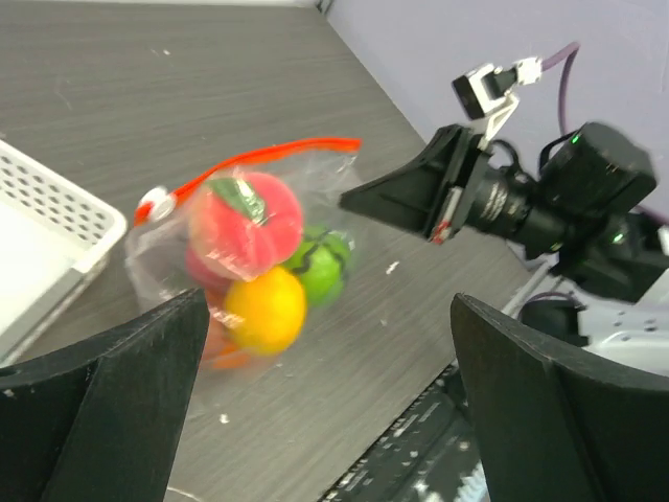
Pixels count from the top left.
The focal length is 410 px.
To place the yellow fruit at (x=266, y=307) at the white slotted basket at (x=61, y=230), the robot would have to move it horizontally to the left in the image.
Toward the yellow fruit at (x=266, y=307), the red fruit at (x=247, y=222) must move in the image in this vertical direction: down.
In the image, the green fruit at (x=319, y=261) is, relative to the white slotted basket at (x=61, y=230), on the right.
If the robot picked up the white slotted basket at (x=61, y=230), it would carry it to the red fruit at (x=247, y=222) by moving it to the right in the frame.
